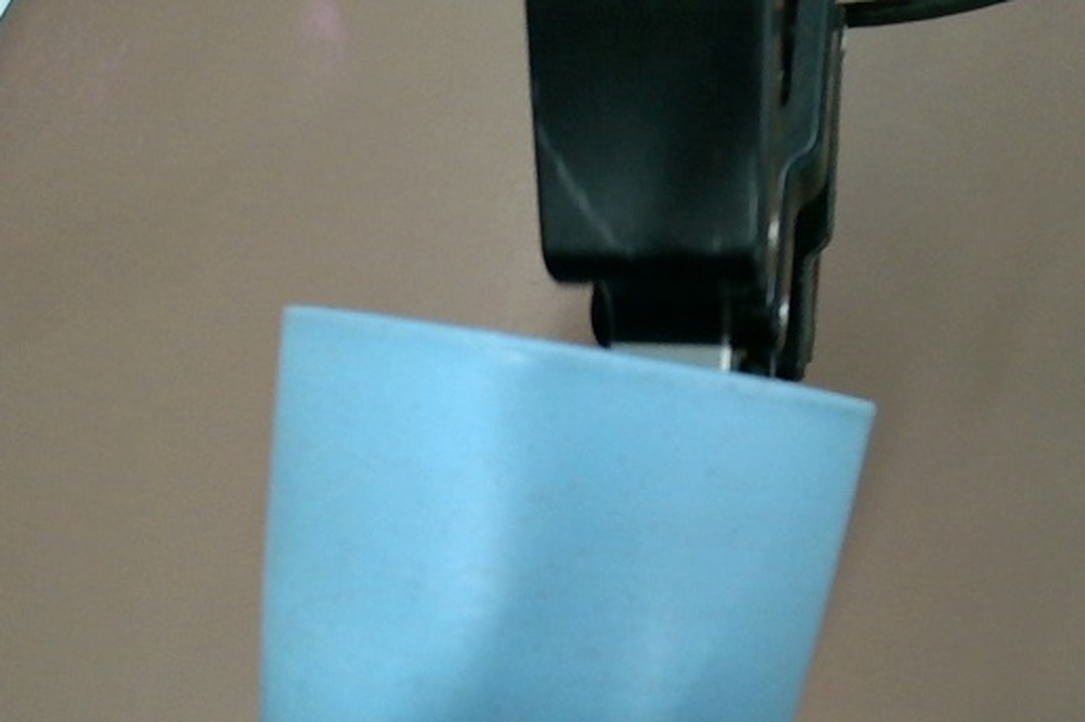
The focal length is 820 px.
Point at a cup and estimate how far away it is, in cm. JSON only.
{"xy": [555, 555], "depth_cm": 7.7}
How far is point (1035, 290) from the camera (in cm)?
50.6
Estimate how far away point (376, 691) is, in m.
0.083
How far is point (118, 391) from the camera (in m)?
0.499
